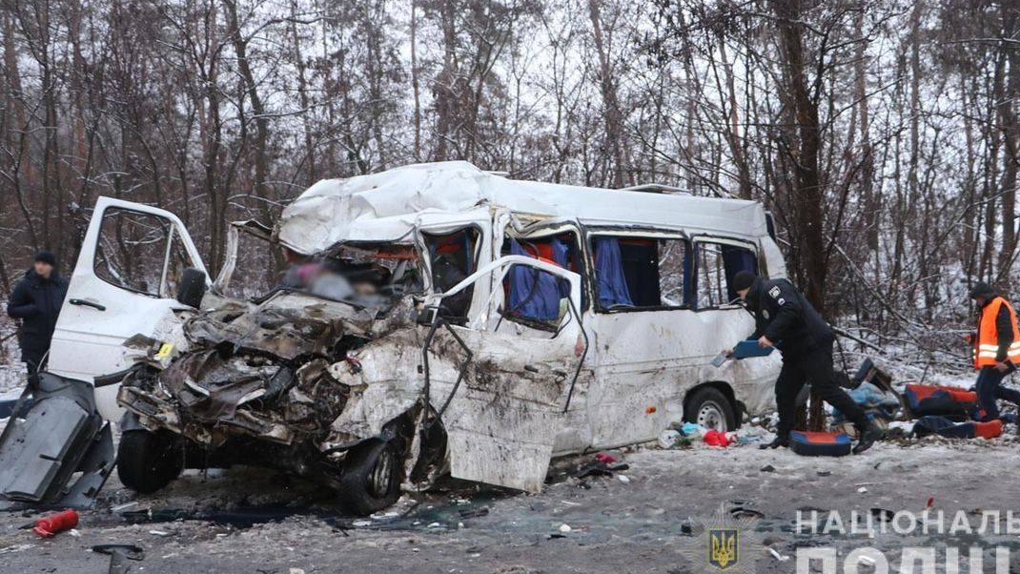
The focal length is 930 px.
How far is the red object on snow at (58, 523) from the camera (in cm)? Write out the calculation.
Endpoints: (32, 531), (79, 515)
Actual span ≈ 28.9 cm
Span in pixels = √((79 − 32)² + (531 − 515)²) = 50 px
Distance from the camera = focal length × actual span ÷ span in pixels = 930 × 28.9 ÷ 50 = 537.5 cm
